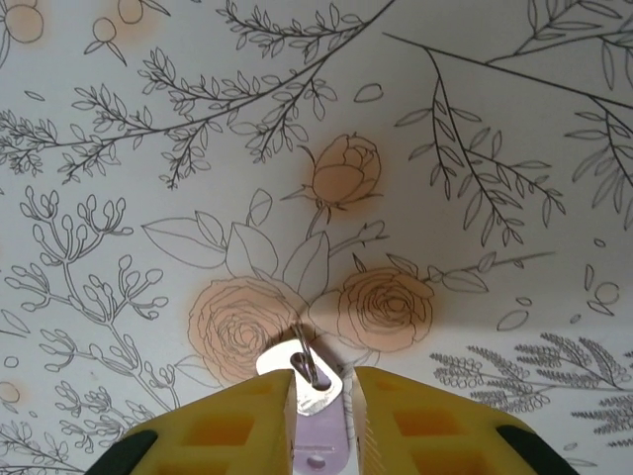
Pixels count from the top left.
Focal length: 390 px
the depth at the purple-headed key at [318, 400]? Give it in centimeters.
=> 11.9 cm
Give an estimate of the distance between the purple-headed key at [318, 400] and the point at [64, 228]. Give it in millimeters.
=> 94 mm
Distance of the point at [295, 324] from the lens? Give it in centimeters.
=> 11.3 cm
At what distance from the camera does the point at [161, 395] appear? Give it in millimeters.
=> 128 mm
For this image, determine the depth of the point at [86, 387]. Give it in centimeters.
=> 13.2 cm
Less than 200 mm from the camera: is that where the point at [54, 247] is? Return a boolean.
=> true
